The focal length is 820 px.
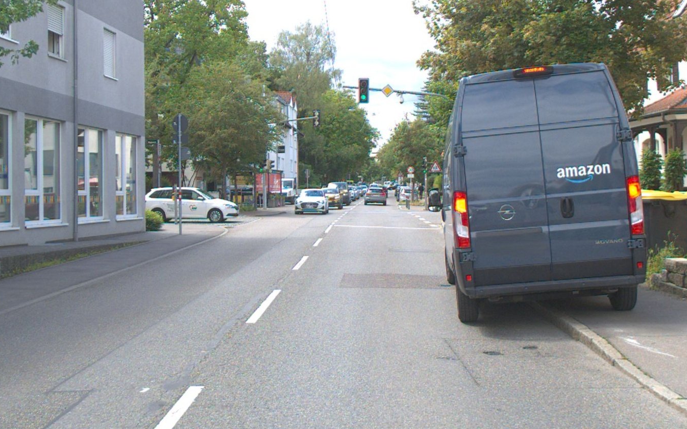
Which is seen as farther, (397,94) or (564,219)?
(397,94)

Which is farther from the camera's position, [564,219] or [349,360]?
[564,219]

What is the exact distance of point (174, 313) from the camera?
10647mm

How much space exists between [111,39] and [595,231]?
64.1ft

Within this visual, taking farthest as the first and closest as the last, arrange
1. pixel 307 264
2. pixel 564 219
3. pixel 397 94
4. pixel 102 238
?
pixel 397 94, pixel 102 238, pixel 307 264, pixel 564 219

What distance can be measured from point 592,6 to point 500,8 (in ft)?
9.35

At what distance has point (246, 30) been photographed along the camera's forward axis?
2080 inches

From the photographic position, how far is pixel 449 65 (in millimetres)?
20692

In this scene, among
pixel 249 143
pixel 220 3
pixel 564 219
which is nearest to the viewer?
pixel 564 219

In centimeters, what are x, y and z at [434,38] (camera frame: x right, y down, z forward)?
(247, -455, 2227)

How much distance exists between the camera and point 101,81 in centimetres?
2388

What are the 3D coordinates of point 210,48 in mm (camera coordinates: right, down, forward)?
(-8809, -10469, 53994)

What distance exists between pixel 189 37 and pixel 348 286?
43885 millimetres

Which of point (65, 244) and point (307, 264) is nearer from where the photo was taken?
point (307, 264)

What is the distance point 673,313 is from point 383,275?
6.52 metres

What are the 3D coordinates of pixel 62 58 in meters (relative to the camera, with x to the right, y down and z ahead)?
(-7.53, -3.99, 21.67)

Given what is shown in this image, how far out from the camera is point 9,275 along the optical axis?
15.2 metres

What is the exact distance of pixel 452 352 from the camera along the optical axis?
8027mm

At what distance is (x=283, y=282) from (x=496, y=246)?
225 inches

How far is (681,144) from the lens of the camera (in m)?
30.6

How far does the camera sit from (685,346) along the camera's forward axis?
7704 mm

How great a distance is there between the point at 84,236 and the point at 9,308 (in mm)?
11637

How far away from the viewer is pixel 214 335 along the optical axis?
887 cm
